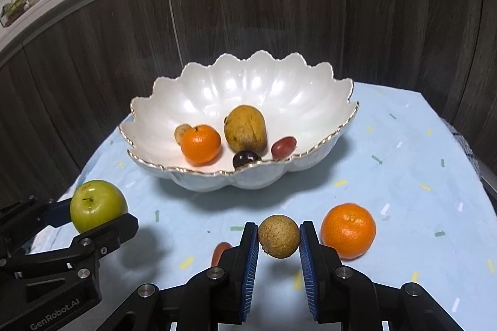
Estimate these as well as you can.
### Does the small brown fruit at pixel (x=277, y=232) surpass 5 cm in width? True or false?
False

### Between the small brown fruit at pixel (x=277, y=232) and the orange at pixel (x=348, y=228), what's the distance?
7.8 cm

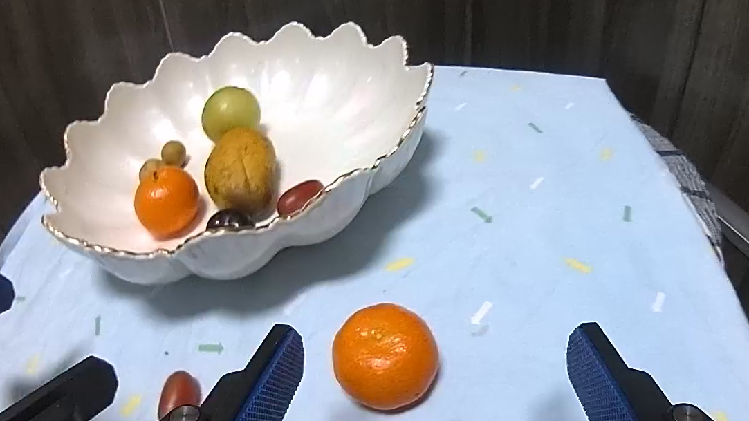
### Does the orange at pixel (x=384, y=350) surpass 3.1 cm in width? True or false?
True

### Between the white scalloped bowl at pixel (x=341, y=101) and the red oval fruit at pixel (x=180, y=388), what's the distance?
25.2 cm

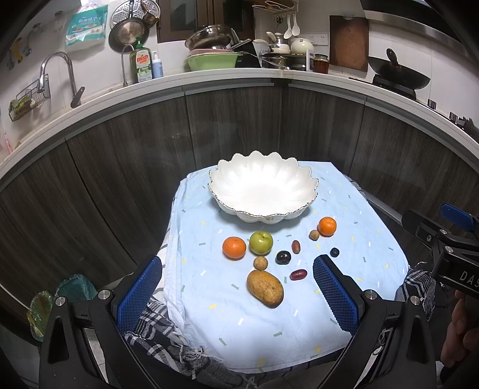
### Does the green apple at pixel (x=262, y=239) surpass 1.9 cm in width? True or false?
True

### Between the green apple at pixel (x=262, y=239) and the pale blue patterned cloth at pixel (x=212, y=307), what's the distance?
15.6 cm

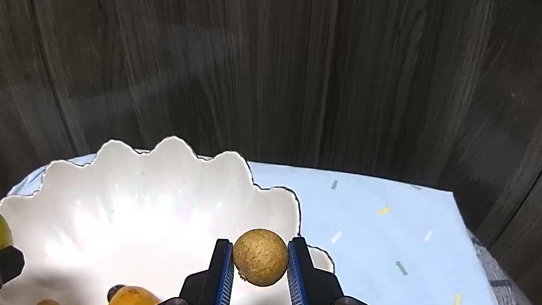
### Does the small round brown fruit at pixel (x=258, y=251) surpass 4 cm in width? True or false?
False

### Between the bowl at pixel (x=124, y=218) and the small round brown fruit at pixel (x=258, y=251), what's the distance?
20.3 cm

